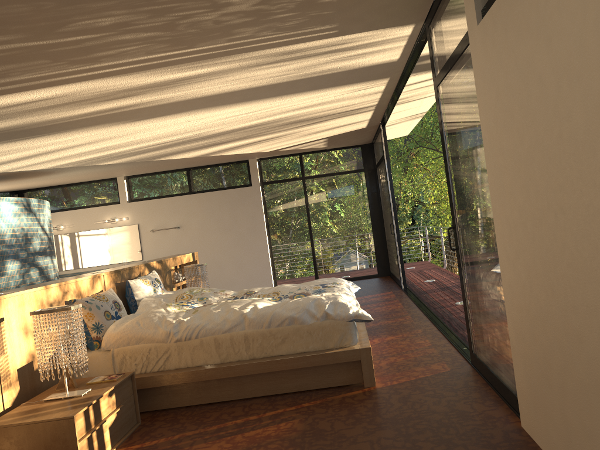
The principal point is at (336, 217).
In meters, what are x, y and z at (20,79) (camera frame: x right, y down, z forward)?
(-1.66, -0.72, 2.73)

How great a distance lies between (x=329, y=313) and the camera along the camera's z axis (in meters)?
3.63

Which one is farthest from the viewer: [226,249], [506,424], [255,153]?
[226,249]

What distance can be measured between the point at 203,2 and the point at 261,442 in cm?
230

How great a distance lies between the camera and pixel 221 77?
3605mm

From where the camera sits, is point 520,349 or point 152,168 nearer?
point 520,349

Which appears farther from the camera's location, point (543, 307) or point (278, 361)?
point (278, 361)

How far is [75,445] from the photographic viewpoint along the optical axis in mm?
2616

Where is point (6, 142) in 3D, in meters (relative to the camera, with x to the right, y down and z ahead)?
(-2.31, -0.53, 3.63)

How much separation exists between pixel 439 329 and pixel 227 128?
284cm

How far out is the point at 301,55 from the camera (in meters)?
3.65

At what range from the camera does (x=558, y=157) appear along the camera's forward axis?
5.82 ft

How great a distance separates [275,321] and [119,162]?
8.90 ft

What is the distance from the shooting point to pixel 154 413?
3561 millimetres

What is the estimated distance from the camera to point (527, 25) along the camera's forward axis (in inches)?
74.4

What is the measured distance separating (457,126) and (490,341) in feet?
4.33

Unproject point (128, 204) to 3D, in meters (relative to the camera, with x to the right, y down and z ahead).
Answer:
(-3.84, -0.24, 9.54)

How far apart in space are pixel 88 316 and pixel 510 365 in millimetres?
2870

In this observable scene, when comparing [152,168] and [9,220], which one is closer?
[9,220]

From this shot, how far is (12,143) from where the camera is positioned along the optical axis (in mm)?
3695

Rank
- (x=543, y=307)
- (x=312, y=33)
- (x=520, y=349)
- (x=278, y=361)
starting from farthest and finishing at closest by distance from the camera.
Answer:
(x=278, y=361) → (x=312, y=33) → (x=520, y=349) → (x=543, y=307)

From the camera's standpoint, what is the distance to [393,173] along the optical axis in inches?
583

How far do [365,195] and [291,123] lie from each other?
13.0ft
